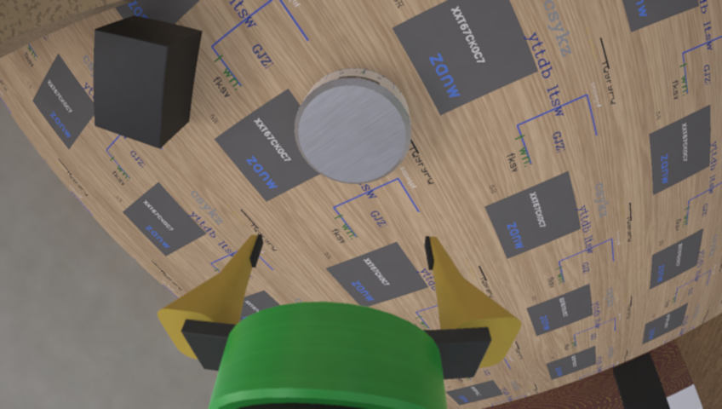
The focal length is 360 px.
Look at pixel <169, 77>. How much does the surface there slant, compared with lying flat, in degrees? 89°
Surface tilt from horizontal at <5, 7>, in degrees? 90°
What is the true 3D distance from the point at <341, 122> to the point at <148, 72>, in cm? 14.4cm
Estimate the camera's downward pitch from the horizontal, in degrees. 53°
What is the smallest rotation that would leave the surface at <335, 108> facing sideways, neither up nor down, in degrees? 90°
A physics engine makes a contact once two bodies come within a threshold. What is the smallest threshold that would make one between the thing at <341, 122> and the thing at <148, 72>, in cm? 9.7cm
